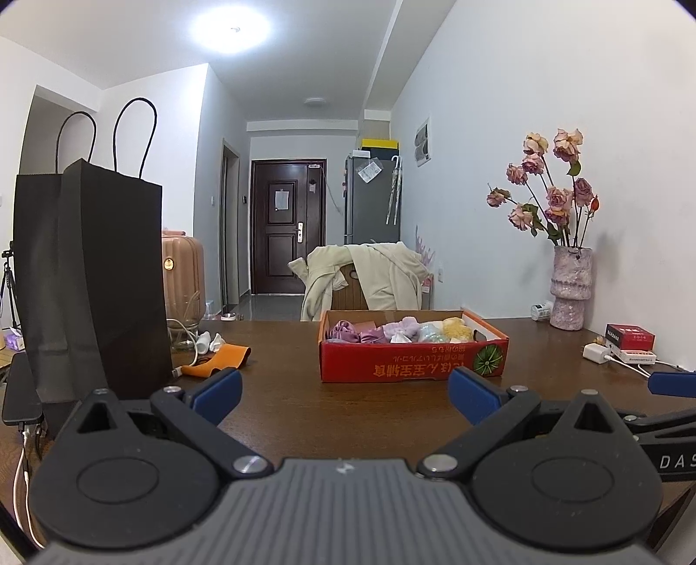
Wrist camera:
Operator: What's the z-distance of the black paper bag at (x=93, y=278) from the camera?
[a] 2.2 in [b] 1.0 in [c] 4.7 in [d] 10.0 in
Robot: d
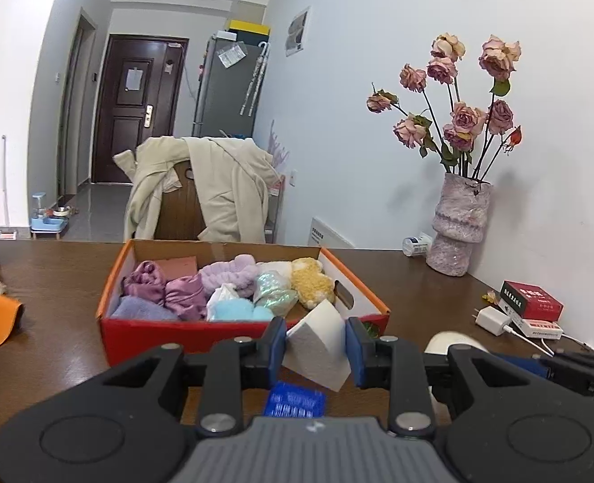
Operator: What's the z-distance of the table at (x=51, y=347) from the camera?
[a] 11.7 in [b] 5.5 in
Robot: a
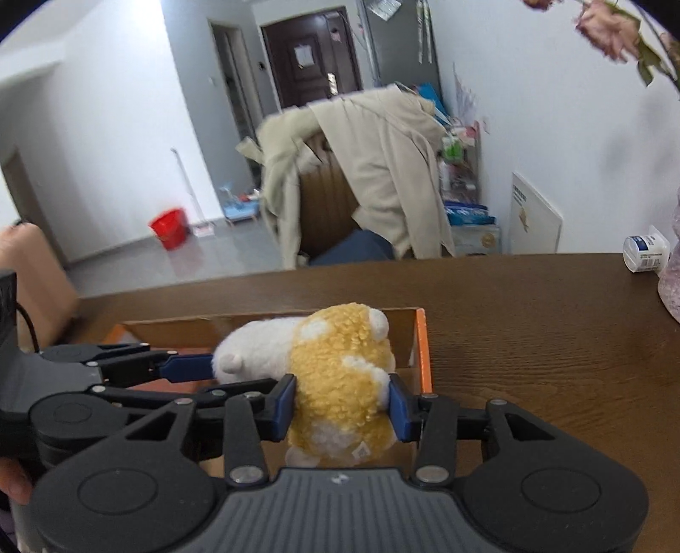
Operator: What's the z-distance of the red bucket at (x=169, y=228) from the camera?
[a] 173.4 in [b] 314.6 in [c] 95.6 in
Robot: c
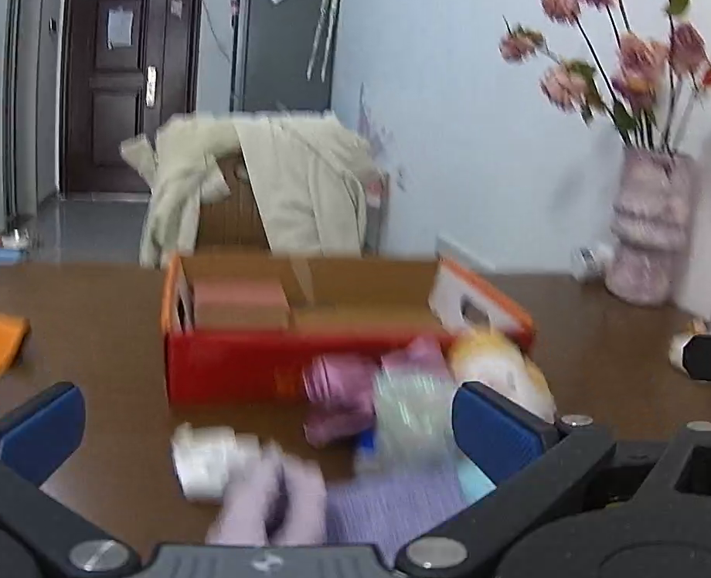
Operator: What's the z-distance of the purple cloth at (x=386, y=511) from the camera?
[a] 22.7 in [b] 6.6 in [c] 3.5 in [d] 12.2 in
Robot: d
